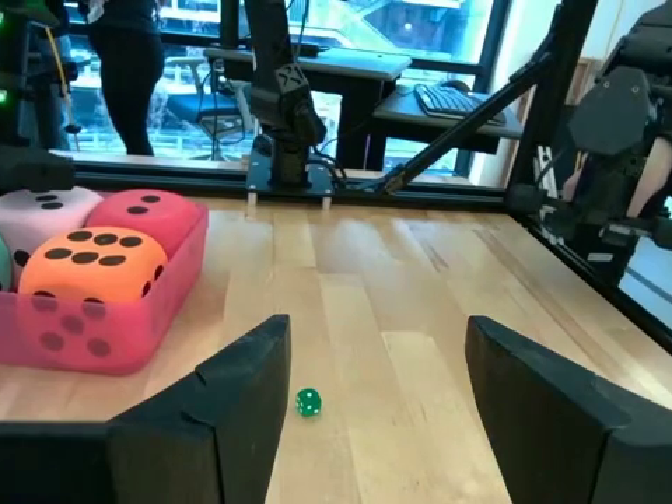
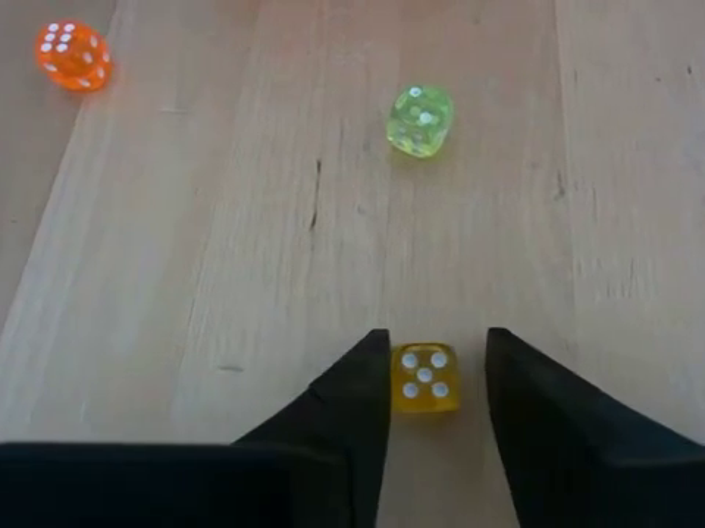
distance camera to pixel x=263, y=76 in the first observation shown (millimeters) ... 591
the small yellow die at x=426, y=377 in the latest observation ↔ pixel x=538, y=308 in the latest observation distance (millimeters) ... 32
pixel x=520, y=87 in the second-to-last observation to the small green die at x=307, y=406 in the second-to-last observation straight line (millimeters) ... 562
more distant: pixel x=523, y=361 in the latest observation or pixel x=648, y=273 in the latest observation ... pixel x=648, y=273 in the latest observation
